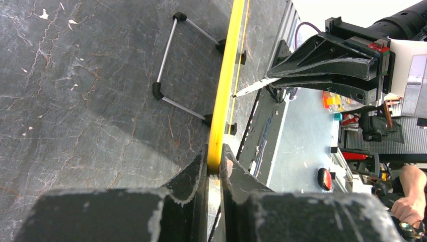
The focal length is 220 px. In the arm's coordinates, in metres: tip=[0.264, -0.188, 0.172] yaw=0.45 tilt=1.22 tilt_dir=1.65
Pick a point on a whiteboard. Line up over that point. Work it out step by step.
Whiteboard: pixel (227, 76)
Where the gripper would land: (120, 155)
Offset right in the image ≈ -0.026 m (measured in the arm's xy plane; from this camera angle, the point appears right of the landing spot)
Offset up in the image ≈ 0.035 m
Image right, in the arm's axes = (cos(yaw), sin(yaw)) = (cos(0.45), sin(0.45)) = (0.900, 0.435)
Image up, in the arm's axes = (-sin(yaw), cos(yaw)) = (-0.435, 0.900)
Move = offset right × image right + offset up × image up = -0.026 × (0.900, 0.435) + 0.035 × (-0.435, 0.900) = (-0.039, 0.020) m
Goal = tip + move = (0.264, -0.188) + (-0.039, 0.020) = (0.225, -0.168) m
Distance to move = √((-0.039)² + 0.020²) = 0.044 m
Lined up to begin with (within 0.02 m)? 0.044 ≥ 0.02, so no
